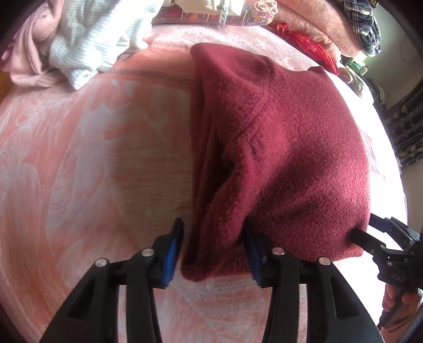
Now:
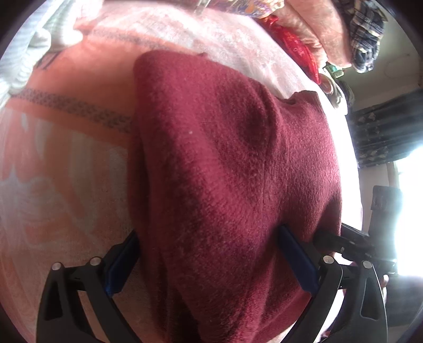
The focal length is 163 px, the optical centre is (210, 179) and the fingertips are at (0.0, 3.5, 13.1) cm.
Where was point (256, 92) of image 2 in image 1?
[261, 58]
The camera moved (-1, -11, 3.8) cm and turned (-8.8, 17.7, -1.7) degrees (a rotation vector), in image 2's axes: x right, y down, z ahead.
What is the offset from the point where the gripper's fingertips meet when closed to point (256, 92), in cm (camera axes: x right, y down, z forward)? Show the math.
Same point in image 1: (261, 58)
Lens distortion: too large to triangulate
Depth ≈ 11.1 cm
Right of the camera ≈ 3.6 cm
Down from the camera ≈ -6.9 cm
Offset = (right, down, depth) − fingertips = (3.6, -6.9, 11.1) − (0.0, 3.5, 13.1) = (3.6, -10.4, -2.0) cm
Between the fingers? no
